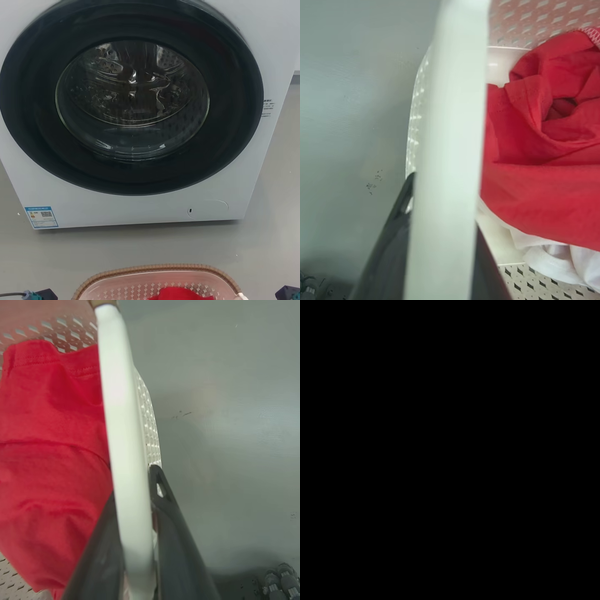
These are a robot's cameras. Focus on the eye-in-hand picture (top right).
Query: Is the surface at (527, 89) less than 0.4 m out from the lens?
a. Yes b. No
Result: a
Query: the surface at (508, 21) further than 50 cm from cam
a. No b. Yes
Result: a
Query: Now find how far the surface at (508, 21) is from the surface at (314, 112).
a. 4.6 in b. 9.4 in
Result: b
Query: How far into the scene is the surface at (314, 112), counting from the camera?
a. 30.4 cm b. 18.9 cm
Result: a
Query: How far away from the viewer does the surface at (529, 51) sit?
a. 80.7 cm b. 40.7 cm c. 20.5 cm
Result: c
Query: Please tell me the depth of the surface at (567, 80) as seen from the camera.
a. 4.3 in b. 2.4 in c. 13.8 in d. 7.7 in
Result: d
